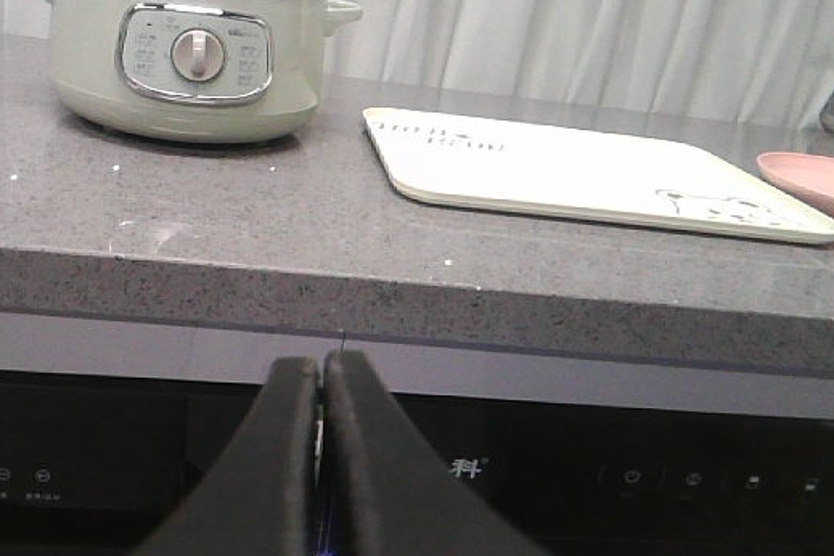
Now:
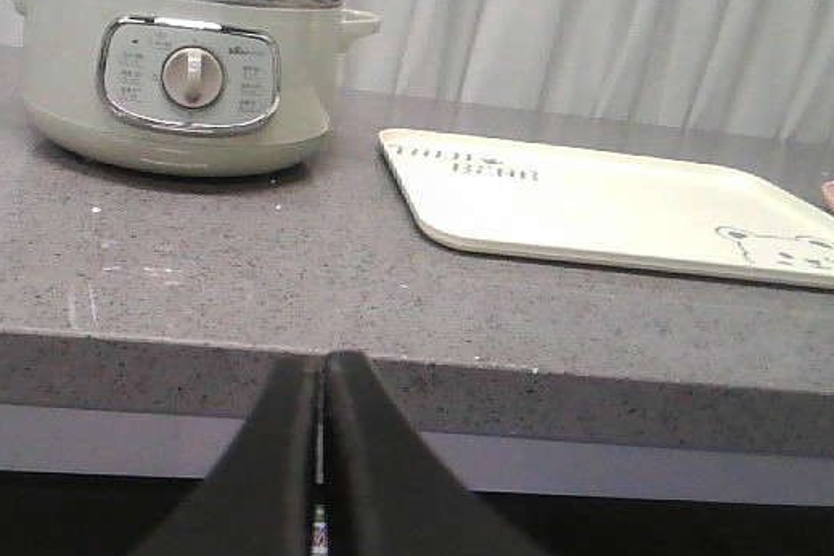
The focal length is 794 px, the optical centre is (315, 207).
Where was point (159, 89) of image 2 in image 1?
[169, 65]
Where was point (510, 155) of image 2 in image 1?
[481, 130]
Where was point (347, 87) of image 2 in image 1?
[338, 74]
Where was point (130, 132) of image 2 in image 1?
[144, 103]
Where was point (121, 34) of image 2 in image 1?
[137, 18]
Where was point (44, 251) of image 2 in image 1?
[75, 197]
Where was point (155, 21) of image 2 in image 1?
[165, 7]
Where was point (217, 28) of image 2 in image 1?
[219, 13]
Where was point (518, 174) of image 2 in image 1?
[486, 146]
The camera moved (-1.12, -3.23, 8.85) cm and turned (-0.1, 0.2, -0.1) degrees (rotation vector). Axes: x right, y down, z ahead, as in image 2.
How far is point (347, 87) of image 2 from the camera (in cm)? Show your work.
Match in image 1: (338, 74)
Lens distortion: small
With the camera's turn undone = (338, 74) rotated by (0.1, -0.2, 0.1) degrees = (335, 73)
Disparity in y = 73 - 87 = -14 px
Pixels from centre = 73 - 207 = -134 px
Depth = (focal length × move down - pixels from centre × move ahead) / disparity = (794 × (-3.23) - (-134) × 8.85) / (-14) = (-2564.62 - (-1185.9)) / (-14) = -1378.72 / (-14) = 98.5 cm
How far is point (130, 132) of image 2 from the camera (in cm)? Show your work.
Match in image 1: (144, 103)
Lens distortion: small
With the camera's turn undone = (144, 103) rotated by (0.1, -0.2, 0.1) degrees = (141, 101)
Disparity in y = 101 - 132 = -31 px
Pixels from centre = 101 - 207 = -106 px
Depth = (focal length × move down - pixels from centre × move ahead) / disparity = (794 × (-3.23) - (-106) × 8.85) / (-31) = (-2564.62 - (-938.1)) / (-31) = -1626.52 / (-31) = 52.5 cm
